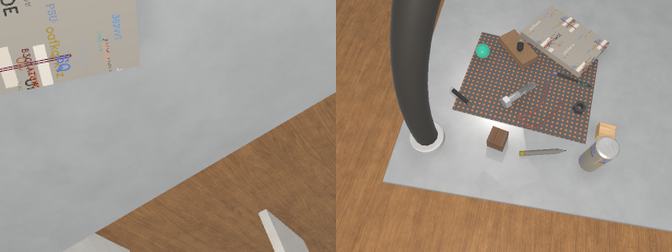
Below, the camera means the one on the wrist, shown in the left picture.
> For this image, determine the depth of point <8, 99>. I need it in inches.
20.1
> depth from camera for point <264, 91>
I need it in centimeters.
60.5
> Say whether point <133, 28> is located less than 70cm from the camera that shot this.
yes
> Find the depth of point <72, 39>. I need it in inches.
17.8
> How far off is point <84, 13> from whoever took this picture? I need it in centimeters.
43.7
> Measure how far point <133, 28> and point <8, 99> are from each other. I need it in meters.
0.145
